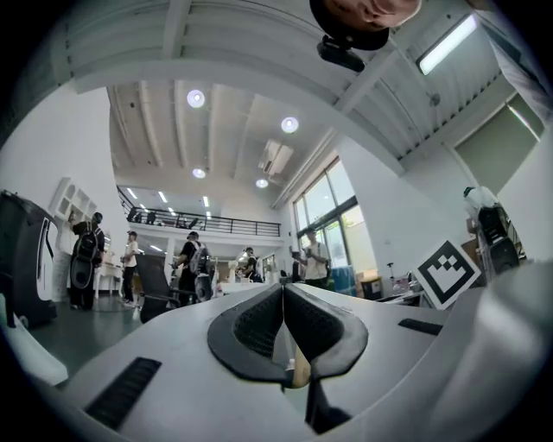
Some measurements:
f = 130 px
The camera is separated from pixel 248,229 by 6.08 meters.
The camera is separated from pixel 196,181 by 5.68 meters.
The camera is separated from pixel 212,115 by 3.47 meters.
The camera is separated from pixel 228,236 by 5.47 meters.
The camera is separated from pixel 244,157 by 5.33 meters.
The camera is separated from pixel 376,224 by 2.47 meters.
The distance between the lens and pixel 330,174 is 4.28 meters.
